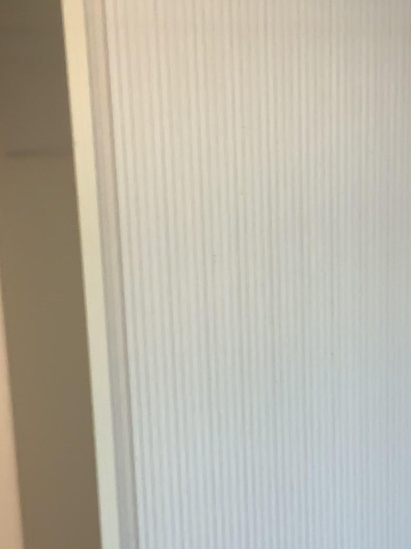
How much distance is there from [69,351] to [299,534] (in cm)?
52

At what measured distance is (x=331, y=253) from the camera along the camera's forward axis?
138 cm

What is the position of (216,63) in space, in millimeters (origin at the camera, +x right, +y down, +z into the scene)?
(16, -305, 1225)

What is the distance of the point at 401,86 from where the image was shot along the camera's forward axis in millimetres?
1395

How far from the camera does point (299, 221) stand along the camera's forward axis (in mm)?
1340

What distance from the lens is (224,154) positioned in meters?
1.25

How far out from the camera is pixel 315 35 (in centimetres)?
130

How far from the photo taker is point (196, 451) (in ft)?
4.31

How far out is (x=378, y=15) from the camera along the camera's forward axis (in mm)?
1348

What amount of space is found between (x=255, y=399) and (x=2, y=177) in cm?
57

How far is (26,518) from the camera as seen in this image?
1570 mm

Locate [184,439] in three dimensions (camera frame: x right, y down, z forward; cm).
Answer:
(-3, 25, 130)

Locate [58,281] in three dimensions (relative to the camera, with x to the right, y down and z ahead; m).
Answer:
(-0.22, 0.01, 1.26)

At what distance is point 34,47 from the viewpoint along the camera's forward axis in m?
1.22
